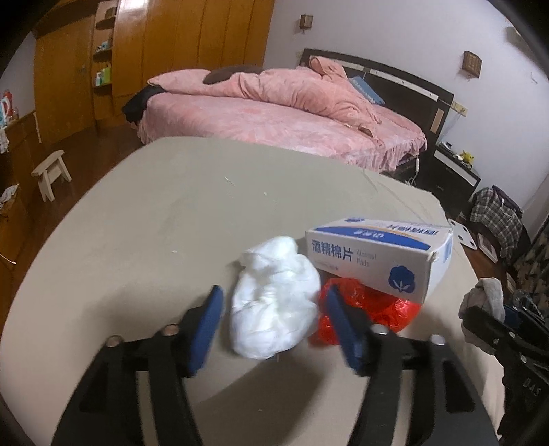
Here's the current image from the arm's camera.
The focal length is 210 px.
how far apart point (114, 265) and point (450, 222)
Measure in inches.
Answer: 76.1in
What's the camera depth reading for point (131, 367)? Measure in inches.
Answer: 2.1in
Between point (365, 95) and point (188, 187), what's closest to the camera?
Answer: Point (188, 187)
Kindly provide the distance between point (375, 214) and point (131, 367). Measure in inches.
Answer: 10.9in
